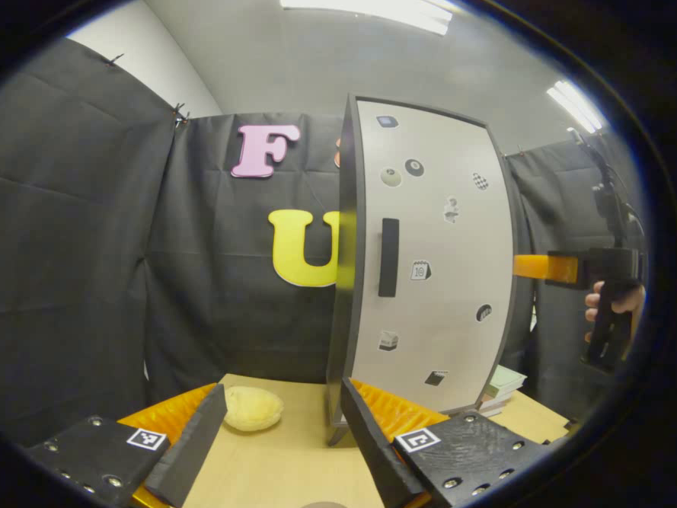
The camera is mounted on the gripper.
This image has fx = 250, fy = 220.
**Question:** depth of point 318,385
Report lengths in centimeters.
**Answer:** Roughly 80.3 centimeters

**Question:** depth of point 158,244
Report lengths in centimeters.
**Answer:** Roughly 77.1 centimeters

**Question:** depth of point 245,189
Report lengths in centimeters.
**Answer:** Roughly 91.0 centimeters

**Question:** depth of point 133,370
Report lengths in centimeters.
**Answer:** Roughly 55.6 centimeters

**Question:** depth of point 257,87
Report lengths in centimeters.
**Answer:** Roughly 184.1 centimeters

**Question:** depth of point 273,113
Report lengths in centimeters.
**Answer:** Roughly 103.2 centimeters

